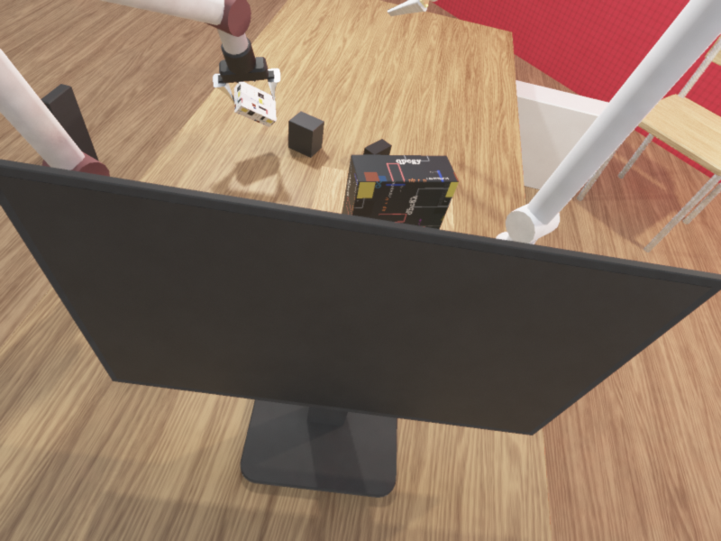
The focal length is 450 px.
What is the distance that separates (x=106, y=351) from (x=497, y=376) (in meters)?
0.445

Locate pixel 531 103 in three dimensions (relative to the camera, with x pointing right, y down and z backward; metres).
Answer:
(0.715, -0.700, -1.869)

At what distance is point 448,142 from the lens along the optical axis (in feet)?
3.944

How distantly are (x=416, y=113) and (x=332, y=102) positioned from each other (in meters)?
0.243

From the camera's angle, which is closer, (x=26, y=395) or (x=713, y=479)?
(x=26, y=395)

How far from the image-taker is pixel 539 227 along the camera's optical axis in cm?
84.0

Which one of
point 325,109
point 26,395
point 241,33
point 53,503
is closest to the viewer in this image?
point 53,503

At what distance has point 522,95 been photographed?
73.44 inches

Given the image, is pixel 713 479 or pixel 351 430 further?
pixel 713 479

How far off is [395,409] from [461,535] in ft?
0.664

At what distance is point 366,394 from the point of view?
554 millimetres

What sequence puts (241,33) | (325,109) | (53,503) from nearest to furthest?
(53,503) < (241,33) < (325,109)

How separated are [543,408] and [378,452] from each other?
0.244 meters

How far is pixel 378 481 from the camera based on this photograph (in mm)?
626

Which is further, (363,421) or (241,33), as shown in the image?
(241,33)

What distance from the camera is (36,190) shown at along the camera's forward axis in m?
0.327

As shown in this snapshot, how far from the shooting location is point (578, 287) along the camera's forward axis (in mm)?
367

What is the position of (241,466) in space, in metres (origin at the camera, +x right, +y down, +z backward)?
(-0.162, 0.269, -0.612)

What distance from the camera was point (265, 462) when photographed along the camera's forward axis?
620mm

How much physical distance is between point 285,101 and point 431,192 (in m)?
0.652

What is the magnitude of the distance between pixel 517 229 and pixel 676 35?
0.386 m

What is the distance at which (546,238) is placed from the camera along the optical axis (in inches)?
77.27

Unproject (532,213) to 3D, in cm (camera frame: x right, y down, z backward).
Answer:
(32.3, -10.8, -83.9)
